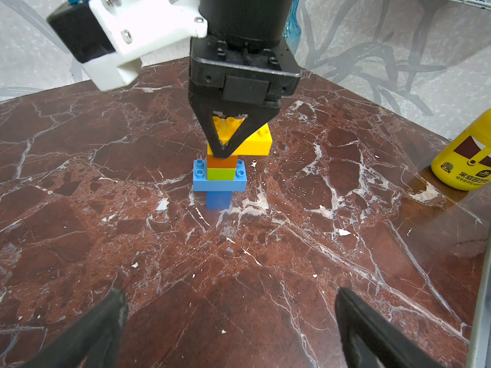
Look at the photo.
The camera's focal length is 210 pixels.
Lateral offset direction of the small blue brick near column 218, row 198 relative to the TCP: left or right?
left

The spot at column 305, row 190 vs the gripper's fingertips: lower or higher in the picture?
higher

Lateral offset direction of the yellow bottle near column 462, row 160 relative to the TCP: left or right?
right

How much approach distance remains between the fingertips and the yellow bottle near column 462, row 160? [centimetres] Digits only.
25

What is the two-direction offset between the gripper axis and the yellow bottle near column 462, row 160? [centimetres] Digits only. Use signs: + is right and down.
37, 4

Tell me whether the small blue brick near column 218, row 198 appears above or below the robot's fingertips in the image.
above

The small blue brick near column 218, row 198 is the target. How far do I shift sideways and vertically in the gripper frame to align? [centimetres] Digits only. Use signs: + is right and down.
-2, 6

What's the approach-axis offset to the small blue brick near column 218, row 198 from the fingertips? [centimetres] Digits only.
17

